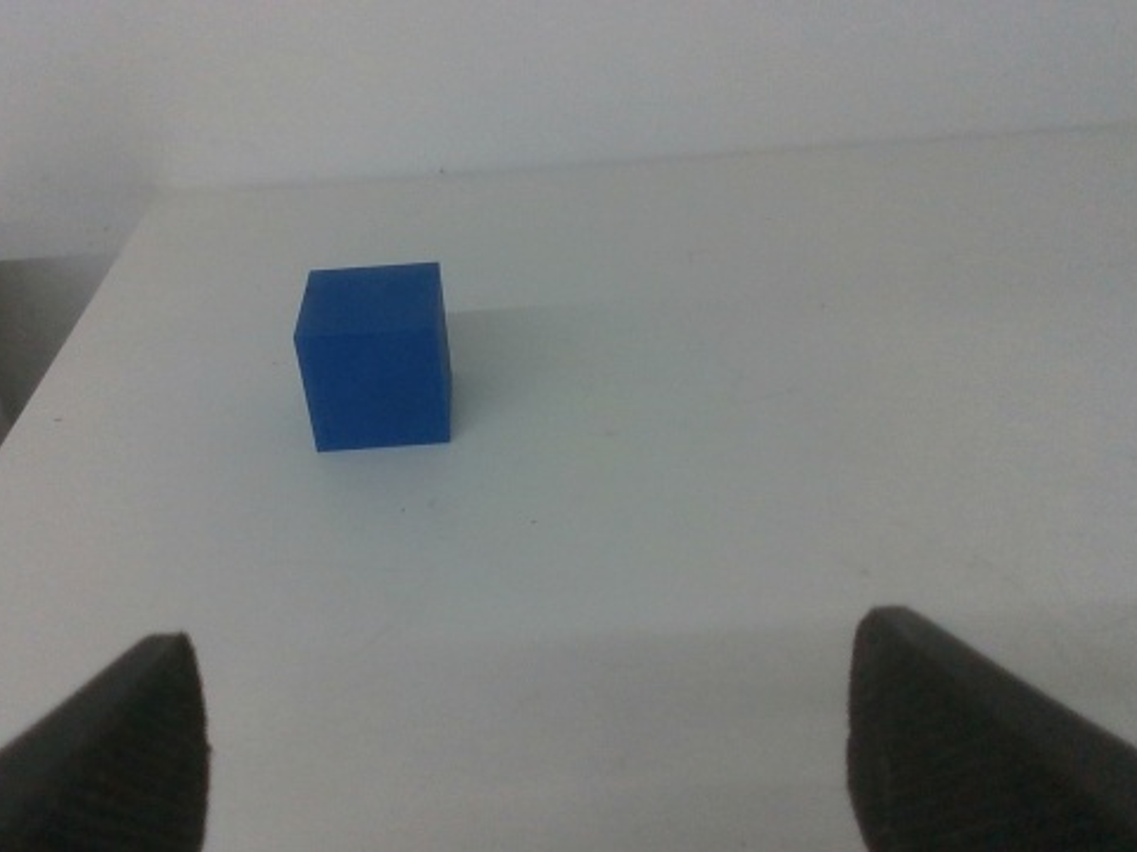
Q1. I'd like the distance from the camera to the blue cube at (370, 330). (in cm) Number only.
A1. 36.9

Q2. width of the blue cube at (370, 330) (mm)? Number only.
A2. 52

